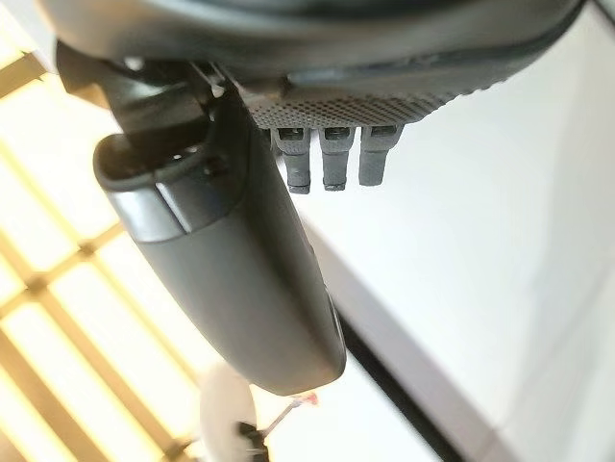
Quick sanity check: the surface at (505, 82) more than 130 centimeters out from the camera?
no
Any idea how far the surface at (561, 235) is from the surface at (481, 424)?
I'd say 32.1 centimeters.
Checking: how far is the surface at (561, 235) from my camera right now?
46.6 centimeters, roughly.
